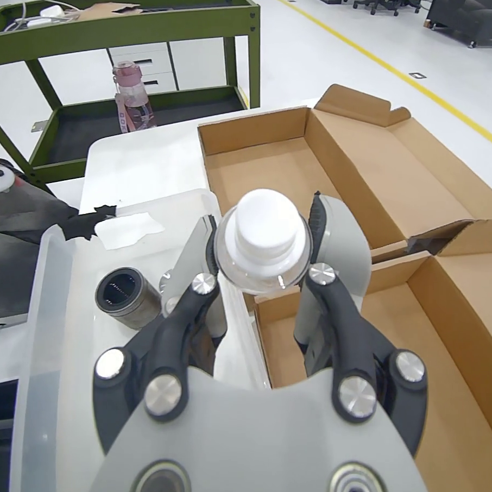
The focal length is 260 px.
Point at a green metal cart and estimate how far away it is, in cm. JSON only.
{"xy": [190, 11], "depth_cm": 51.8}
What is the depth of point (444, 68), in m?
2.30
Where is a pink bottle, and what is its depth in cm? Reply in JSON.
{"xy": [132, 96], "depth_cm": 77.9}
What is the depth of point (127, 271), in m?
0.29
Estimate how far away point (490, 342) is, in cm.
24.0
